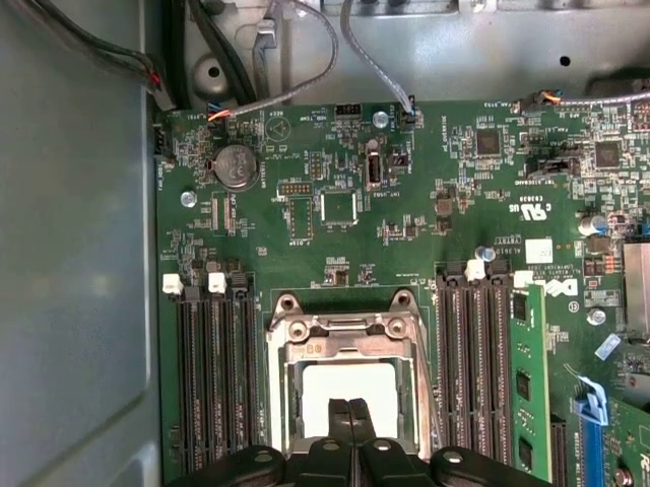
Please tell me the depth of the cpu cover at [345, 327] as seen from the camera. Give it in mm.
It's 186 millimetres away.
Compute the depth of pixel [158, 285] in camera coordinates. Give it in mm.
That's 192 millimetres.
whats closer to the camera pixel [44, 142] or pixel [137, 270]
Pixel [44, 142] is in front.
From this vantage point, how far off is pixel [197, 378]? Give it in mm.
Close to 191 millimetres.
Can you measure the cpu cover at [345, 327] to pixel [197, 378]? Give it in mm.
Somewhere around 75 millimetres.
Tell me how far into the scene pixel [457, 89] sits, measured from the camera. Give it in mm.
It's 210 millimetres away.
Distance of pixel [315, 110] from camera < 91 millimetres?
no
